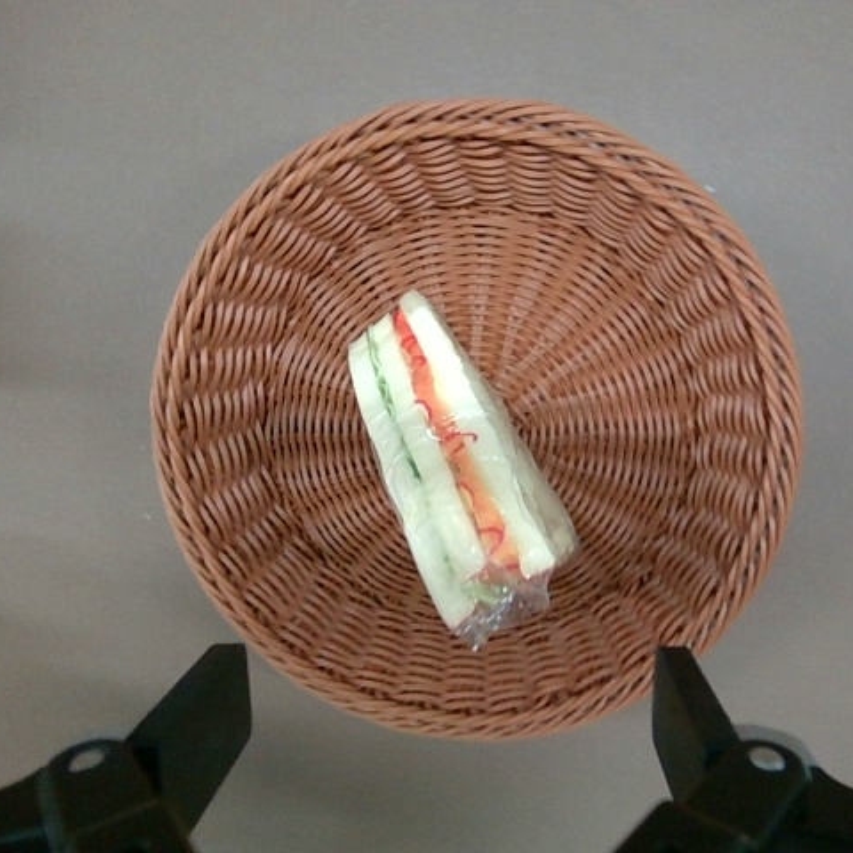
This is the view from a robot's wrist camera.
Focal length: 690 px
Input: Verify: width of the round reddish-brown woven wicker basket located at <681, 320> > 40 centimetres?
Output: no
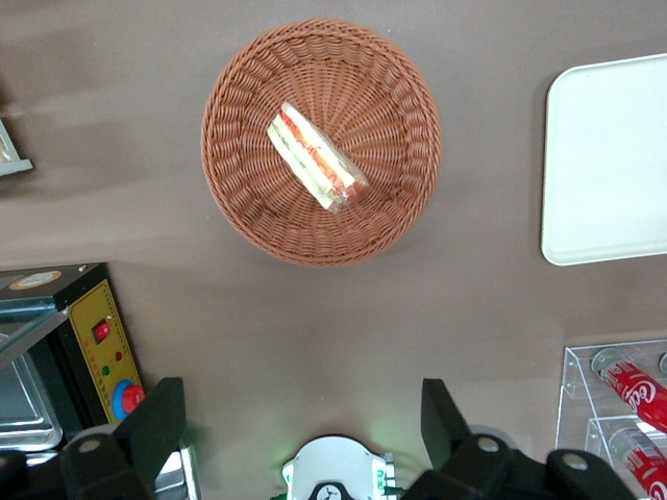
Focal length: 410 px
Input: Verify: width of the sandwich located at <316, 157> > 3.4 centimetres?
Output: yes
